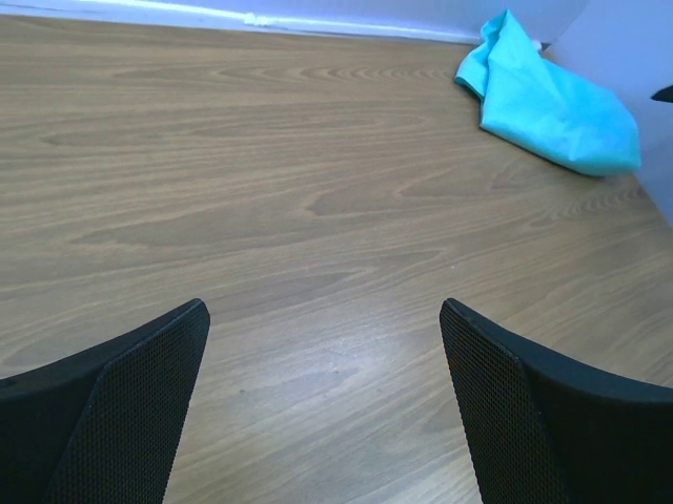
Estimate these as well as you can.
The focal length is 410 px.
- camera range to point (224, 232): 13.5 inches.
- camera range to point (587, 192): 22.2 inches.
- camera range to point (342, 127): 17.6 inches.
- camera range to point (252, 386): 11.7 inches.
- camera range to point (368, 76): 19.8 inches.
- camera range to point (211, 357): 11.7 inches.
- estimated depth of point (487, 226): 18.1 inches.
